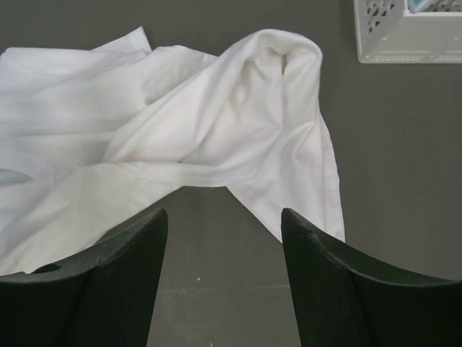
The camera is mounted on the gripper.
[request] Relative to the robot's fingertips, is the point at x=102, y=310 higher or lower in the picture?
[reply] Lower
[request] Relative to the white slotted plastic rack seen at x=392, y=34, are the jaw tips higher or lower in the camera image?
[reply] Lower
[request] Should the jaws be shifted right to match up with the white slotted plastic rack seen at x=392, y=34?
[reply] Yes
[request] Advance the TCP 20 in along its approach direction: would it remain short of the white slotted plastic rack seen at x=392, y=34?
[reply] No
